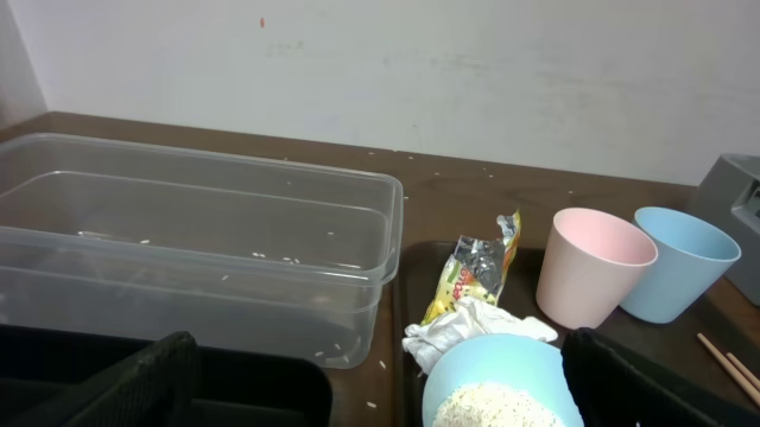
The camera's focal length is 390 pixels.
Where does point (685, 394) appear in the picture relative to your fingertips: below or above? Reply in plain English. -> In the picture, point (685, 394) is below the fingertips.
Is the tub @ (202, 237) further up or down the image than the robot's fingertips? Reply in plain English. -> The tub @ (202, 237) is further up in the image.
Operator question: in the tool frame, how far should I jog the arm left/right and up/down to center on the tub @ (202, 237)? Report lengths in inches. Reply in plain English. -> To center the tub @ (202, 237) on the tool axis, the gripper moves 6.7 in to the left and 4.2 in down.
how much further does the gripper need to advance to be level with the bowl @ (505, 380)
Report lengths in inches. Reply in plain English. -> The axial distance from the jaws to the bowl @ (505, 380) is 4.2 in.
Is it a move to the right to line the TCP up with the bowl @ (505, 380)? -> yep
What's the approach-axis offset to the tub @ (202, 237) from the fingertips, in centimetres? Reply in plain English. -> Depth-wise, along the approach, the tub @ (202, 237) lies in front of the fingers by 24.4 cm.
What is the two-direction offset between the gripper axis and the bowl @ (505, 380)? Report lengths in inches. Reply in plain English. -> The sideways and vertical offset from the gripper's axis to the bowl @ (505, 380) is 3.1 in to the right and 5.3 in down.
